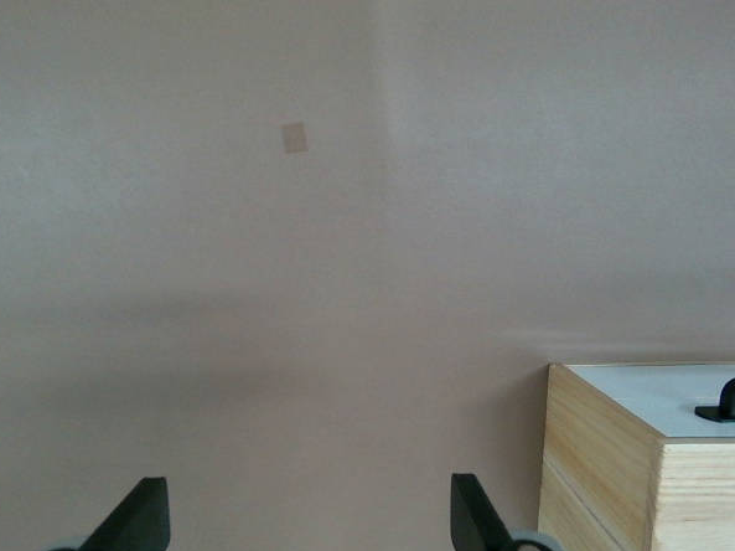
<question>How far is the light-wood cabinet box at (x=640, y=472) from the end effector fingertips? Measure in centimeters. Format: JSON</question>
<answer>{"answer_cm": 35.1}</answer>
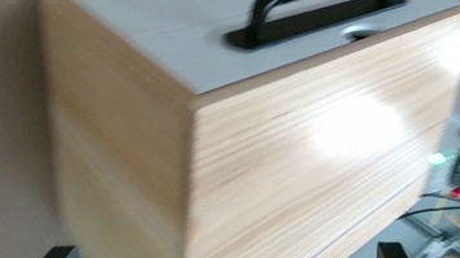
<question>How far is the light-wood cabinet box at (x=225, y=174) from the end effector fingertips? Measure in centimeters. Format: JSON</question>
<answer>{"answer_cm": 14.7}</answer>
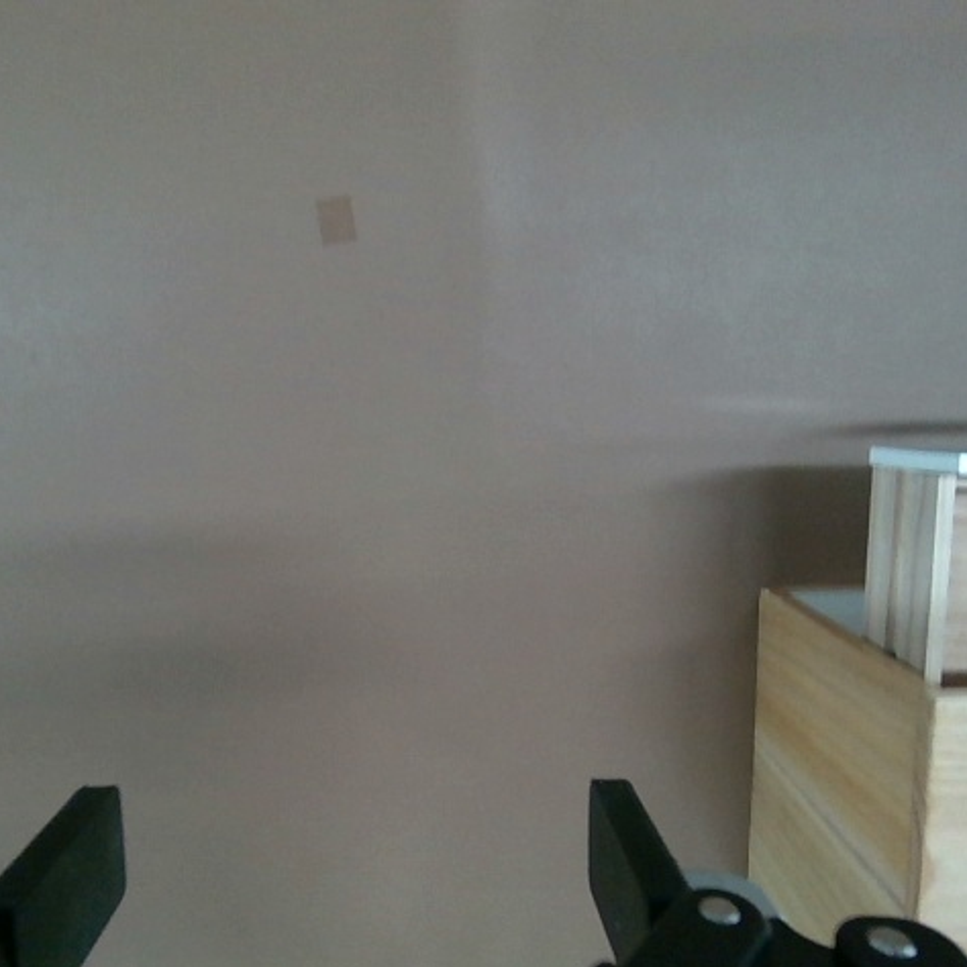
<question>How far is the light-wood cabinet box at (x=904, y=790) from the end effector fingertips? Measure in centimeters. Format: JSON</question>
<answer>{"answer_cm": 35.2}</answer>
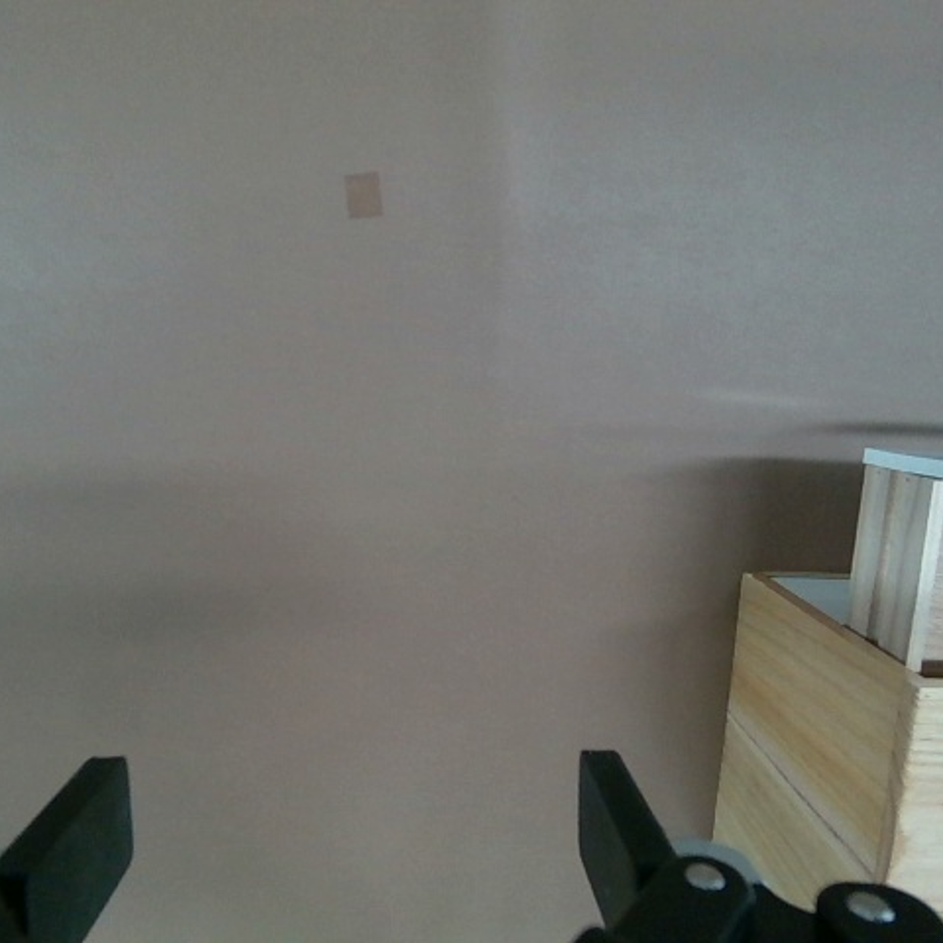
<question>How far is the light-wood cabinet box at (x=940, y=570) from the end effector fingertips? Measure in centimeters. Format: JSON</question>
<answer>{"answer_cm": 41.3}</answer>
